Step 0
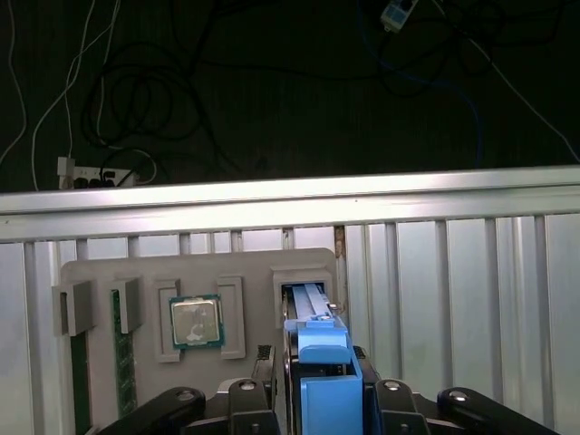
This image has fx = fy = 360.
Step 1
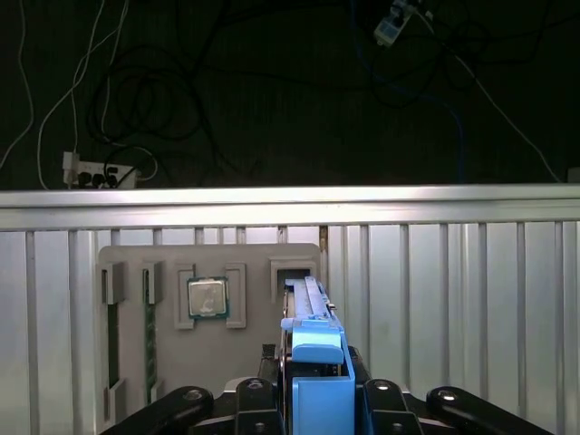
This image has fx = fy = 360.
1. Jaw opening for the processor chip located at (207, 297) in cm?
3.6
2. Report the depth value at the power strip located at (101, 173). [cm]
114.5
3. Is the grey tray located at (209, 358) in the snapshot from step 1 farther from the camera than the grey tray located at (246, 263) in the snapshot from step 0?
yes
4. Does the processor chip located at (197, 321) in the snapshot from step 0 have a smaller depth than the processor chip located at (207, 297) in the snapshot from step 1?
yes
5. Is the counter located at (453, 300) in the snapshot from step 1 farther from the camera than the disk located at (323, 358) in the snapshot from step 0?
yes
